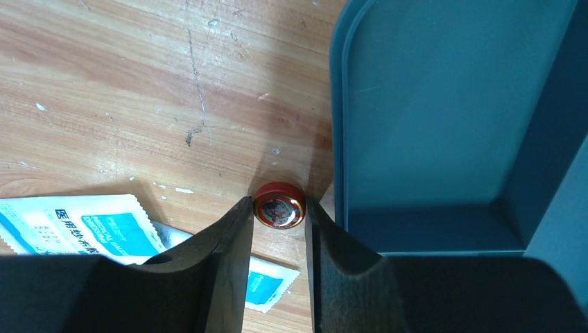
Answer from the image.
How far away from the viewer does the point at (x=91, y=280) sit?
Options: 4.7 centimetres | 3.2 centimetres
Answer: 3.2 centimetres
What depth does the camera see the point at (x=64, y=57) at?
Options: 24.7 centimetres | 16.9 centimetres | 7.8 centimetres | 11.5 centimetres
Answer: 11.5 centimetres
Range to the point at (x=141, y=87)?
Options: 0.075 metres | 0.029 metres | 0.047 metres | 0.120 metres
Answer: 0.120 metres
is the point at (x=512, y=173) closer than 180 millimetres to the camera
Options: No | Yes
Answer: Yes
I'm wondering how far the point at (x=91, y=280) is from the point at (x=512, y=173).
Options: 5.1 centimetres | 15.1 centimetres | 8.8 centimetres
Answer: 15.1 centimetres
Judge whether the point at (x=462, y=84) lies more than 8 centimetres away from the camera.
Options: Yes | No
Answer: Yes
